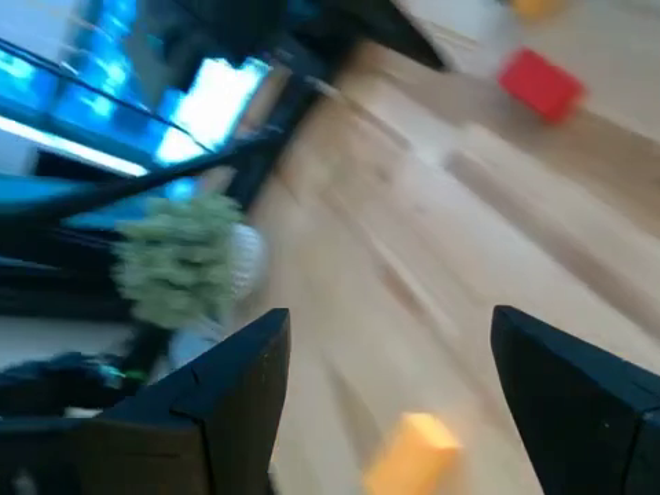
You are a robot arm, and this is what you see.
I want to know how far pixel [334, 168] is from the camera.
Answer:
0.474 m.
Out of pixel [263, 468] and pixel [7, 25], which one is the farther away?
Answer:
Pixel [7, 25].
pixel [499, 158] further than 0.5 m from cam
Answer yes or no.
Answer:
no
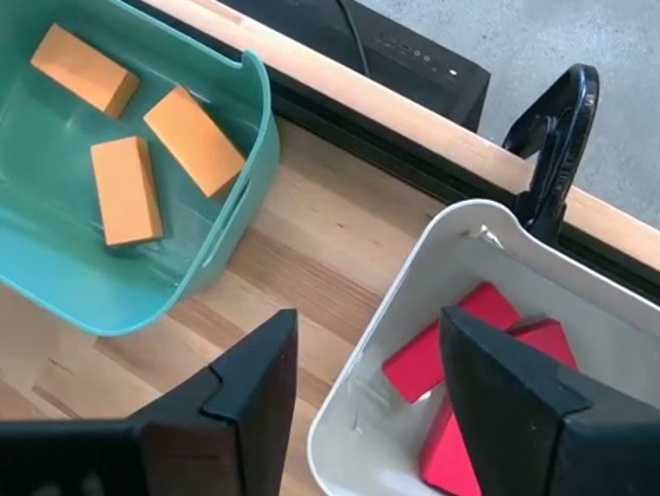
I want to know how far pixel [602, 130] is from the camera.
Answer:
1.046 m.
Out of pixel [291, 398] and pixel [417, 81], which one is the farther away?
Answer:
Pixel [417, 81].
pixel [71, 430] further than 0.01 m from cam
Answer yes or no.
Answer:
yes
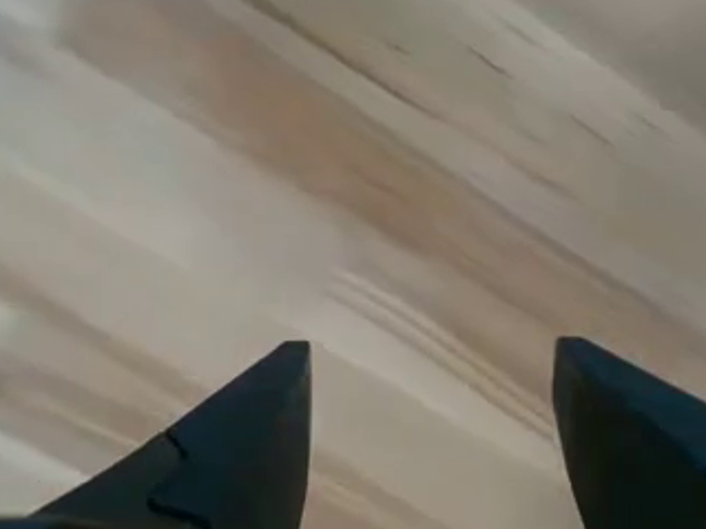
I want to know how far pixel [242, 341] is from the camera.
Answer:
0.259 m.
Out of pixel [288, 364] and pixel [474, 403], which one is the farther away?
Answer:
Pixel [474, 403].
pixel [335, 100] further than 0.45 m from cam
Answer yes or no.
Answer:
no
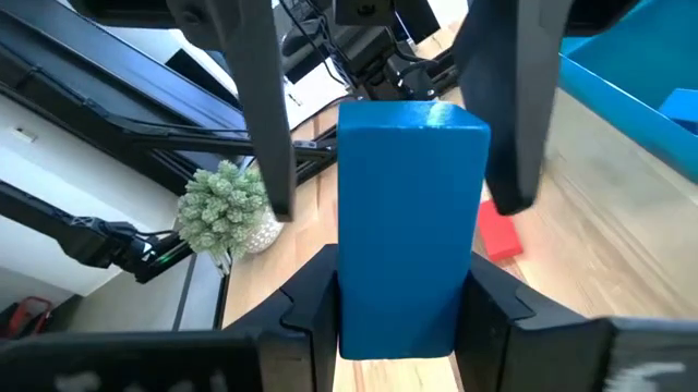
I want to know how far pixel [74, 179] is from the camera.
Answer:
2.511 m.
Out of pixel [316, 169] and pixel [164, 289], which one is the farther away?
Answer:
Pixel [164, 289].
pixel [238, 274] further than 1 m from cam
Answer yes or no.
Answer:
no
